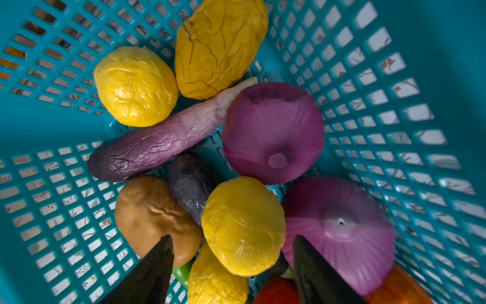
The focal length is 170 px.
Would the right arm have the shorter reach to the small yellow fruit near <134, 77>, if arms stood at the photo's left and right edges?
[1] yes
[2] no
-> [2] no
In the camera image, which one lacks the other on its left side: the small yellow fruit near <134, 77> or the yellow lemon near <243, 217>?
[1] the yellow lemon
[2] the small yellow fruit
-> [2] the small yellow fruit
